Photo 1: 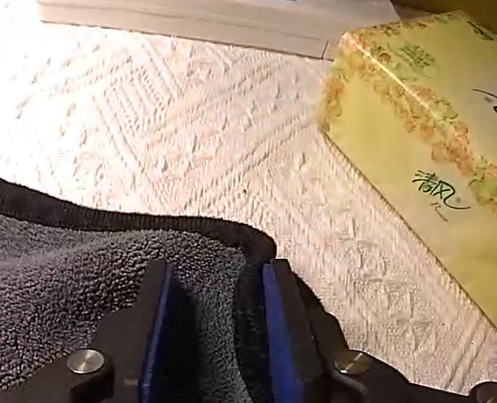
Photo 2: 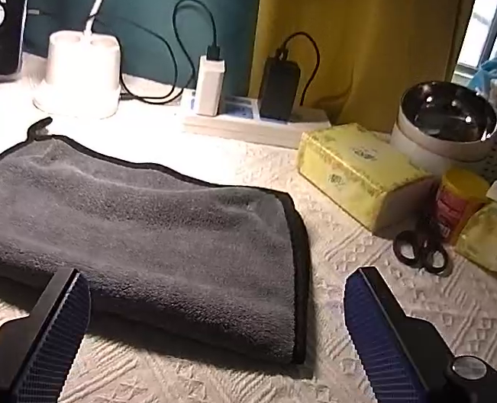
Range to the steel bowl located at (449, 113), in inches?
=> 20.1 in
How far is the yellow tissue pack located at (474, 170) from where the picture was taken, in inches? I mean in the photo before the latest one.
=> 5.3 in
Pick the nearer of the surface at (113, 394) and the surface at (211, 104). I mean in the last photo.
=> The surface at (113, 394)
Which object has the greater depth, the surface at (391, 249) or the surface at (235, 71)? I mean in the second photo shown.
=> The surface at (235, 71)
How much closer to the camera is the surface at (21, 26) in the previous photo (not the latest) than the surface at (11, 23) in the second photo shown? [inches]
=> 12.5 in
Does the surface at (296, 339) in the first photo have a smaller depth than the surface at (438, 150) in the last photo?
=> Yes
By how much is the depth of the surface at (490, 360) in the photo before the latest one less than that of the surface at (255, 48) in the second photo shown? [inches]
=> 17.4 in
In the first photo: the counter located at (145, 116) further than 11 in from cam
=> No
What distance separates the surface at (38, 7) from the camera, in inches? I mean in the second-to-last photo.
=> 7.6 in
